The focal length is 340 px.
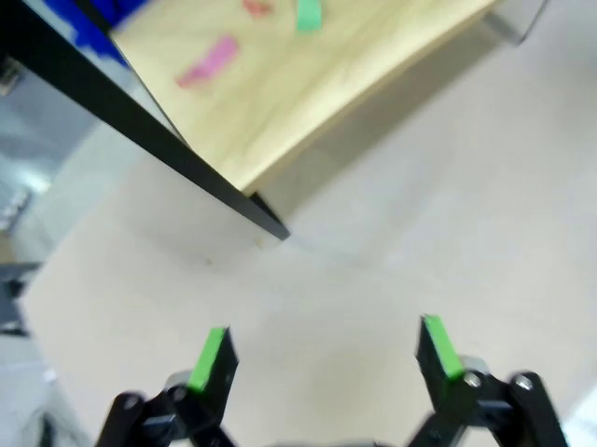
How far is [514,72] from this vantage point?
0.334 meters

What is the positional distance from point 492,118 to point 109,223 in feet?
1.567

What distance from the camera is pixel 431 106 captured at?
34.3 cm

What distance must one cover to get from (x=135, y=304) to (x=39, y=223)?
1690 millimetres

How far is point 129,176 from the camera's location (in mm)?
385

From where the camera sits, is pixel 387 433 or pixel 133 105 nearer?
pixel 133 105

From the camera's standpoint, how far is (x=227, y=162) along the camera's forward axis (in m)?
0.190

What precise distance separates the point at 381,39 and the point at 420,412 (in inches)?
13.26

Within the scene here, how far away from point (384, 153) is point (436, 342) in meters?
0.264

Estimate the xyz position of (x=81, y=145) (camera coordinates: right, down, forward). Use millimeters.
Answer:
(-1165, -442, 1489)

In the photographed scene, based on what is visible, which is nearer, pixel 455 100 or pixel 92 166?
pixel 455 100

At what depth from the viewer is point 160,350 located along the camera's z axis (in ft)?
1.138

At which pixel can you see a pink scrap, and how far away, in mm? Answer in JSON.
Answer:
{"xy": [210, 64], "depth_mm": 202}

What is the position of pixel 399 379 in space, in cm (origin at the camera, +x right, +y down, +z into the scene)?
(9.8, 15.1, 30.9)

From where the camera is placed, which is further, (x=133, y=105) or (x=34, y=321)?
(x=34, y=321)

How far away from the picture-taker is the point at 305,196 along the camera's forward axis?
348 millimetres

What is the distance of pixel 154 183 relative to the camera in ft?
1.239

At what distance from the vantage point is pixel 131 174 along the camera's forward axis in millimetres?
385
